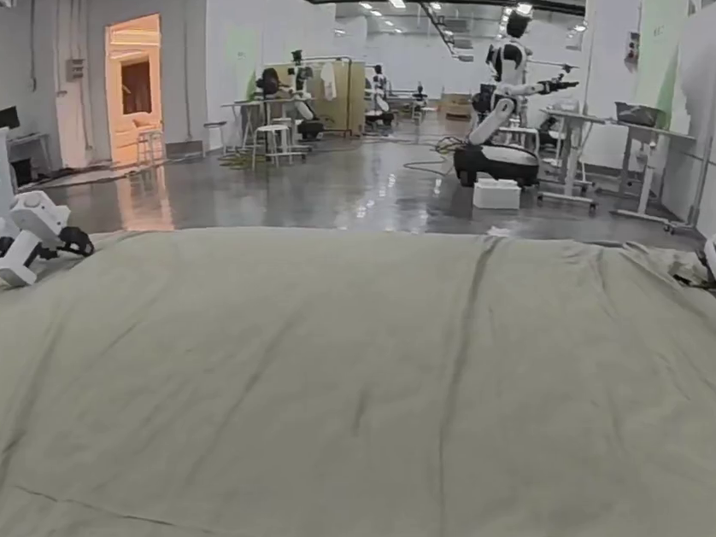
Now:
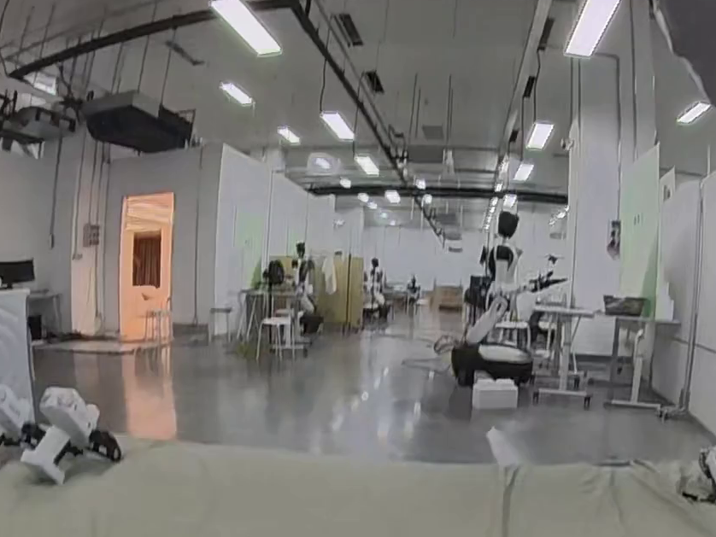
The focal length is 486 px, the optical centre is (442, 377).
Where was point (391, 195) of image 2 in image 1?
[396, 2]
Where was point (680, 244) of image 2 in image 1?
[701, 61]
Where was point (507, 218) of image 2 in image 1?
[517, 20]
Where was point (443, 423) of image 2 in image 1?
[444, 222]
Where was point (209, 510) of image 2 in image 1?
[173, 280]
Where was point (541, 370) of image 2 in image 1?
[547, 176]
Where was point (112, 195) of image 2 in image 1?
[93, 26]
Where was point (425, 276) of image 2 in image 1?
[433, 84]
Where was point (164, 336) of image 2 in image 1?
[157, 157]
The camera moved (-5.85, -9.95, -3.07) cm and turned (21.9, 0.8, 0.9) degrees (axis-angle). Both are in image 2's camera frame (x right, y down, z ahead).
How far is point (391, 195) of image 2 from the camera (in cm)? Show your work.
Same point in image 1: (396, 2)
Lens distortion: too large to triangulate
Depth ≈ 707.8 cm
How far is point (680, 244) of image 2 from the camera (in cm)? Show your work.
Same point in image 1: (701, 61)
Lens distortion: too large to triangulate
Depth ≈ 352.2 cm
